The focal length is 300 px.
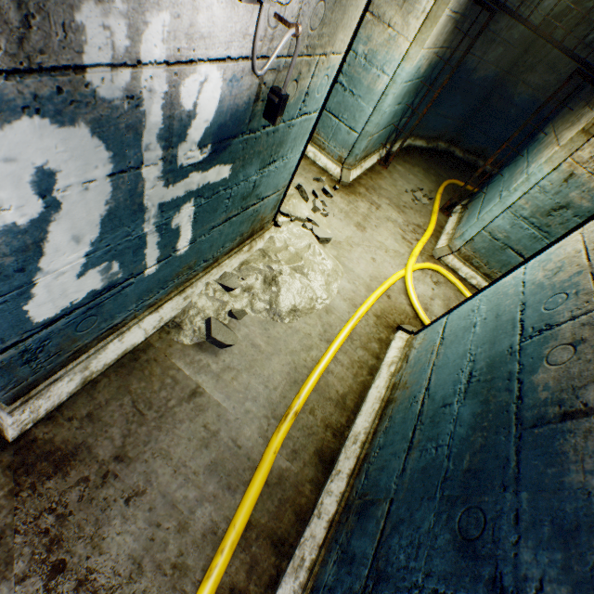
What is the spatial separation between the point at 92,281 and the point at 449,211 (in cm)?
533

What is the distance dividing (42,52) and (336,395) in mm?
2296

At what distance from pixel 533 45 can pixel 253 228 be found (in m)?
6.66

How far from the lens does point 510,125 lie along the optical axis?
6.38m

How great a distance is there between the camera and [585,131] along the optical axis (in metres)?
2.77

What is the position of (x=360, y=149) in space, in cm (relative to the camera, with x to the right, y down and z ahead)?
(84, -194, 392)

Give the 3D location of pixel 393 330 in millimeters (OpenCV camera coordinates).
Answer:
(957, 338, 2959)

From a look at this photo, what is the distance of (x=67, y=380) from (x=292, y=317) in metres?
1.56

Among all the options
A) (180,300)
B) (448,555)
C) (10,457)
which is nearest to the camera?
(448,555)

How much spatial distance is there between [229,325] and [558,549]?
1.99m

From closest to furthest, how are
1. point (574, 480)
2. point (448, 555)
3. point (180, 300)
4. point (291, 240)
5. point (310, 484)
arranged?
point (574, 480), point (448, 555), point (310, 484), point (180, 300), point (291, 240)

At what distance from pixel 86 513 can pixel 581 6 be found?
8703 mm

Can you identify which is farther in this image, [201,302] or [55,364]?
[201,302]

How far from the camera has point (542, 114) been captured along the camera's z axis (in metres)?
6.17

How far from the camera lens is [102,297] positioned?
145 cm

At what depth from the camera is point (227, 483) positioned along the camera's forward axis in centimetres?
174

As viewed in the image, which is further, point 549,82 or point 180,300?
point 549,82

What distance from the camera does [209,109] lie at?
1.19m

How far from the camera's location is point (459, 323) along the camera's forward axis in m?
2.12

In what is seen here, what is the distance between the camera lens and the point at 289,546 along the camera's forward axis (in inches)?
66.5

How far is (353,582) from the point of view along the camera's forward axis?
127cm

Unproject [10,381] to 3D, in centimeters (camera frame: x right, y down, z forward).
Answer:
(-127, 38, 131)

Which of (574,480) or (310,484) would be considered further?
(310,484)
